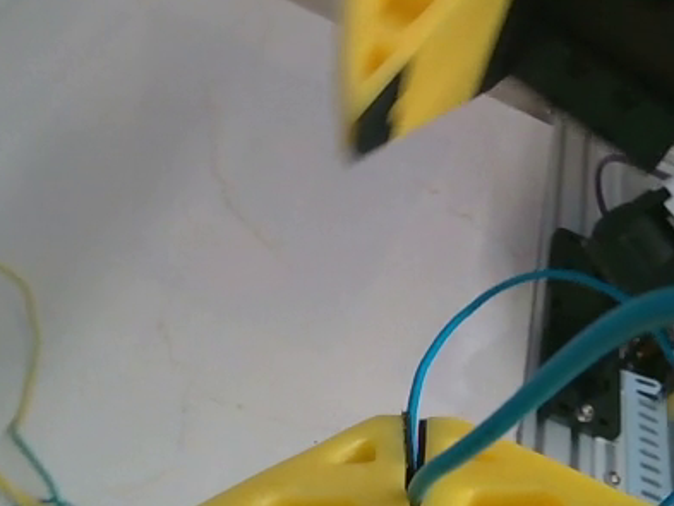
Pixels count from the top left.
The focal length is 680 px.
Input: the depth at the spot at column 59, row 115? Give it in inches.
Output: I'd say 21.3 in.
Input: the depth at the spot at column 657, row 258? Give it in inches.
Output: I'd say 17.7 in.
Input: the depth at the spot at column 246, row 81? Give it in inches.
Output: I'd say 24.6 in.
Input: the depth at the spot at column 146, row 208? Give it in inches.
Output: I'd say 20.3 in.
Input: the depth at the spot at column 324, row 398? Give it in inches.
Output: I'd say 18.4 in.
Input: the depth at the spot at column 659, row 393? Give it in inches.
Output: I'd say 21.9 in.
